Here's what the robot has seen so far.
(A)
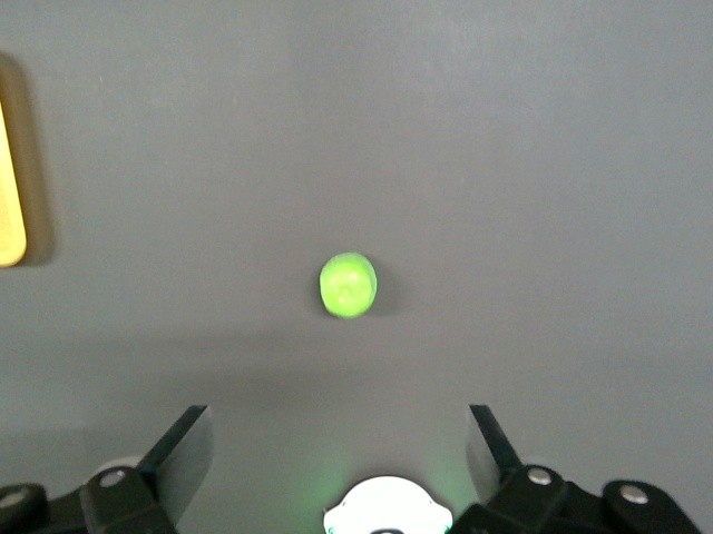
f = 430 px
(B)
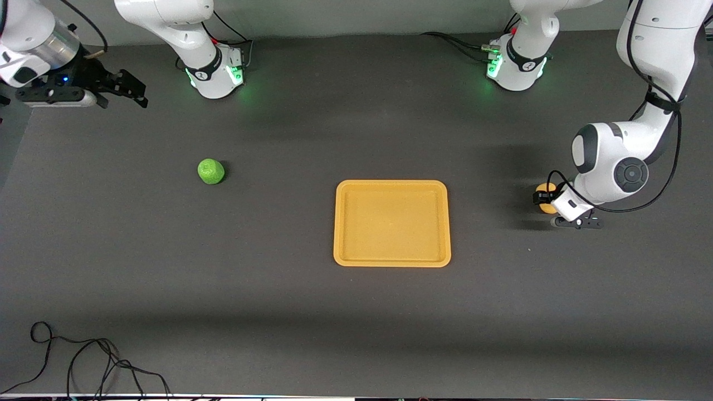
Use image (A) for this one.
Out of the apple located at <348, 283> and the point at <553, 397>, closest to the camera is the apple located at <348, 283>.
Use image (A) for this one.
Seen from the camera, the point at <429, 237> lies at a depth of 56 cm.
